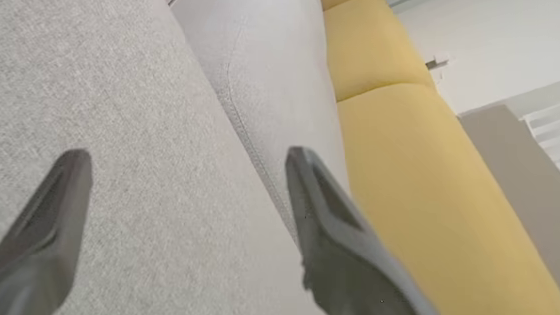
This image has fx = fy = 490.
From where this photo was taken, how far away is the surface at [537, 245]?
Roughly 56 in
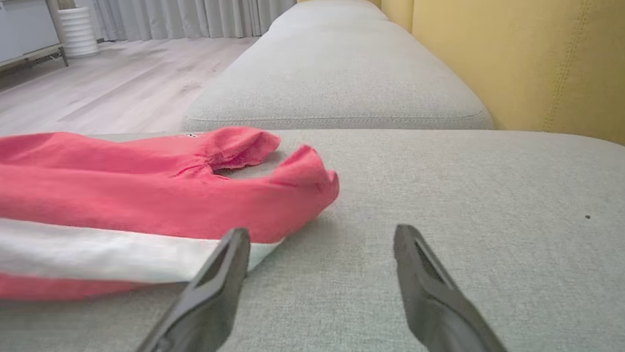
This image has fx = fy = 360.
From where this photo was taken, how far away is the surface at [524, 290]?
Roughly 8 in
